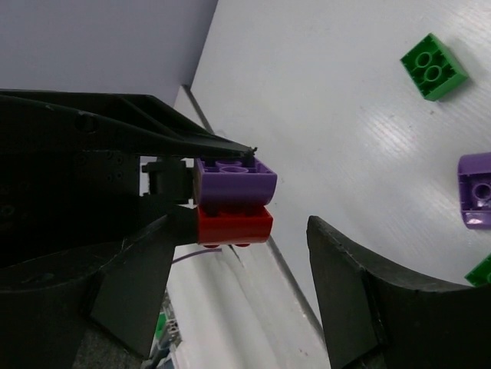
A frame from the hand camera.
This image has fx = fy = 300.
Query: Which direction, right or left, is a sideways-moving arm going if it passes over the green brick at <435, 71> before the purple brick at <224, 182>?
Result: left
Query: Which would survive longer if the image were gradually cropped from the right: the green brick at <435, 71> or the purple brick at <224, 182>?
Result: the purple brick
